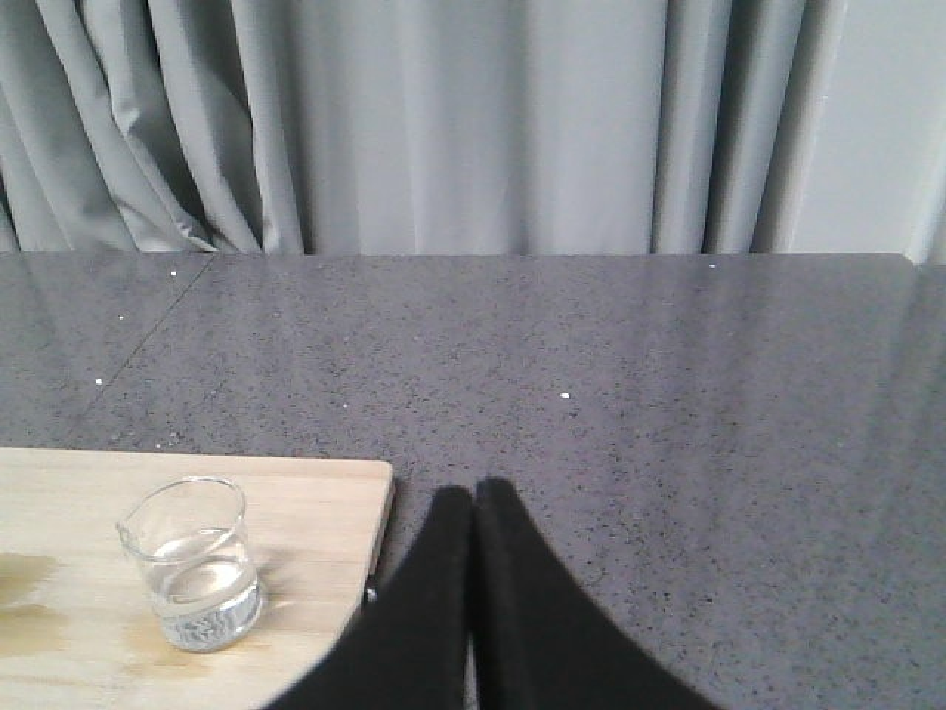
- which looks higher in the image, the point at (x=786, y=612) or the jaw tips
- the jaw tips
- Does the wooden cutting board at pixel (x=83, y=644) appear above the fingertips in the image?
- no
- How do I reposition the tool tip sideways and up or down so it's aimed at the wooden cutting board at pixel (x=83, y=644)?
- left by 17.2 cm and down by 16.7 cm
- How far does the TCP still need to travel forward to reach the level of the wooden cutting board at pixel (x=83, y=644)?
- 15.8 cm
